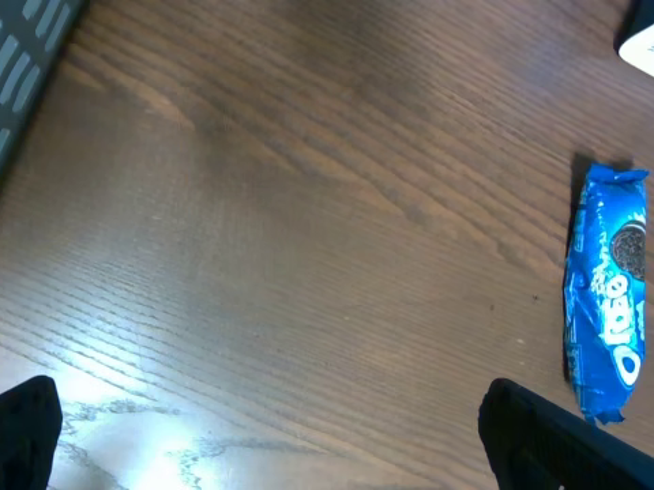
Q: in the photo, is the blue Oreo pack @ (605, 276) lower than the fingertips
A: no
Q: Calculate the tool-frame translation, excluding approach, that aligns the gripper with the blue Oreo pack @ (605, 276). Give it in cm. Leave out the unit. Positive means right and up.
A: [25.5, -9.3]
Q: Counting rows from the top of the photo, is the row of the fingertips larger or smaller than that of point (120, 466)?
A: smaller
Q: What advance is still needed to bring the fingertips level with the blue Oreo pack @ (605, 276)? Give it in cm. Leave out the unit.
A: 21.6
